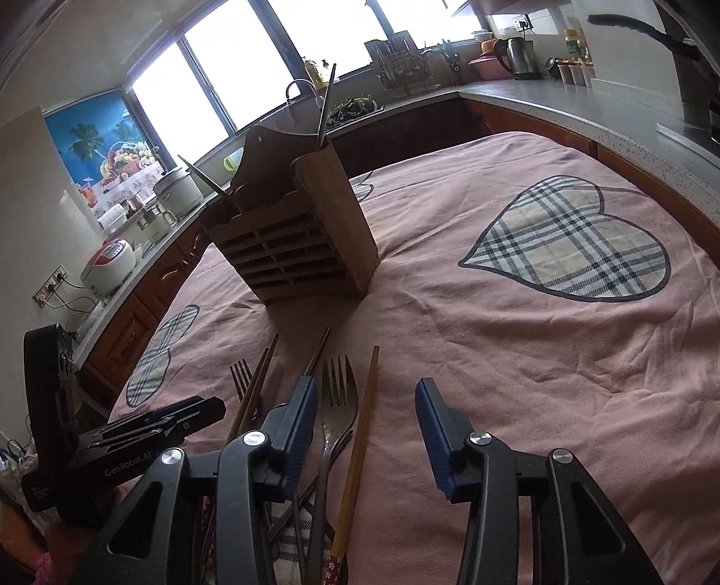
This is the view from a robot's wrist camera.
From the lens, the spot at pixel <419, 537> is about 10 centimetres away.
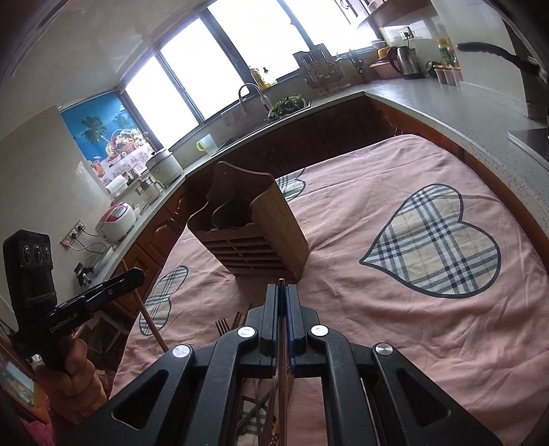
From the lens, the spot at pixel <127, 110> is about 169 centimetres away.
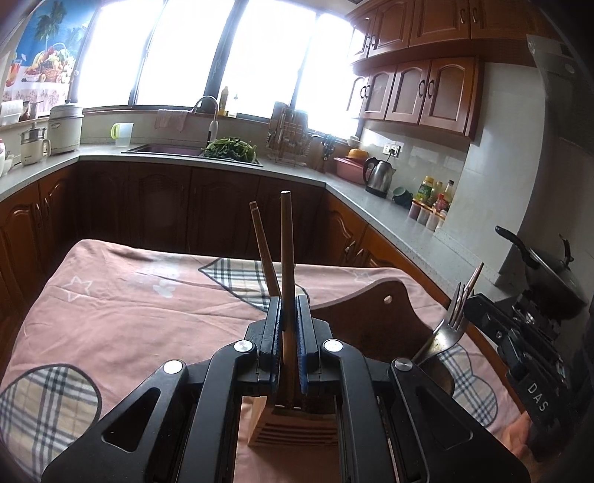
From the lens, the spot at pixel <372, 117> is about 123 centimetres away.
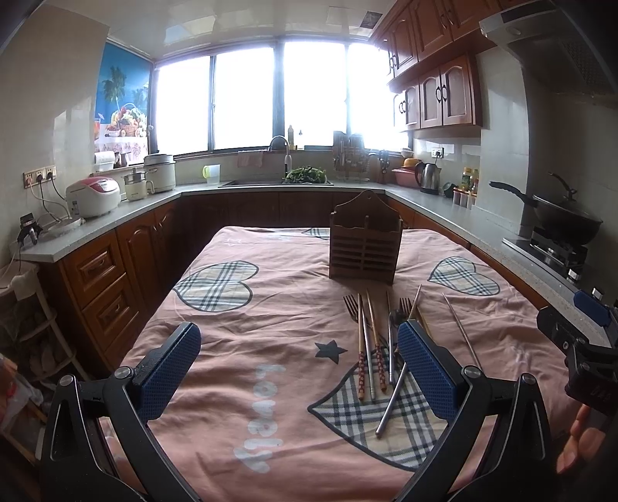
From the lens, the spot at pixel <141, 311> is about 108 centimetres away.
